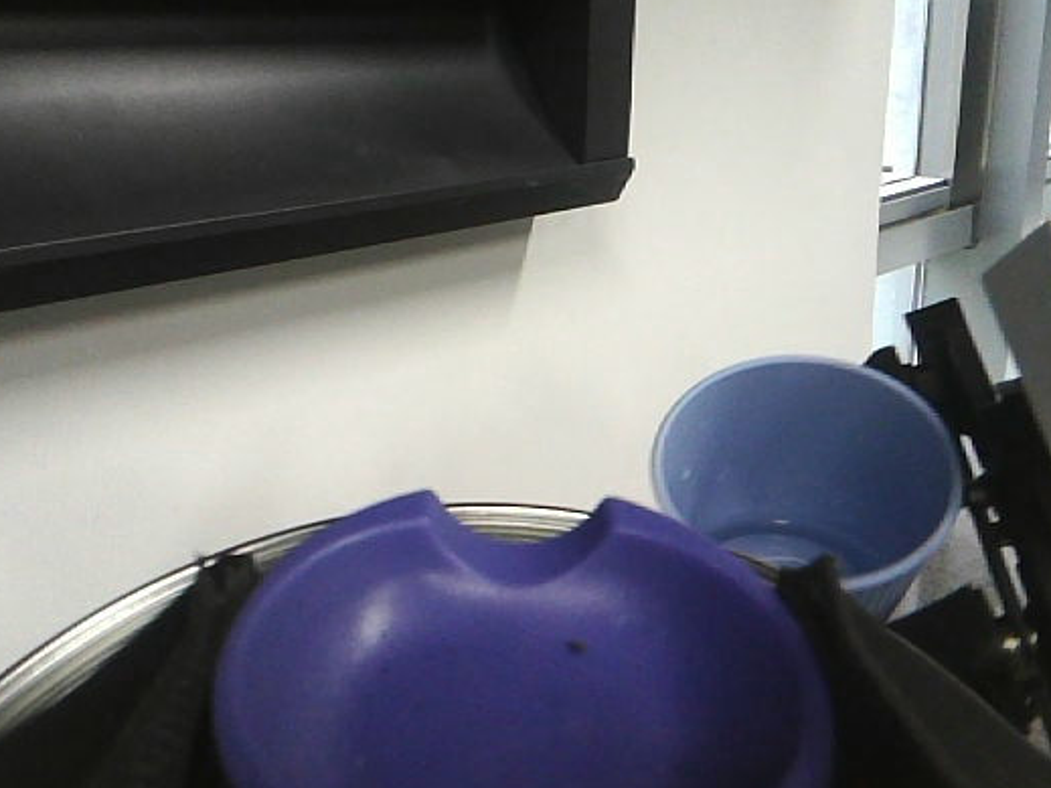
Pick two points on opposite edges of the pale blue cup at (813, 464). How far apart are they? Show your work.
True size ≈ 9.0 cm
Edge pixels: (677, 401), (953, 528)
Size in pixels = √((953 − 677)² + (528 − 401)²) = 304 px
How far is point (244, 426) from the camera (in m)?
0.480
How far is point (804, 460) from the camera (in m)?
0.340
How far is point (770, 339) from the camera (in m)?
0.761
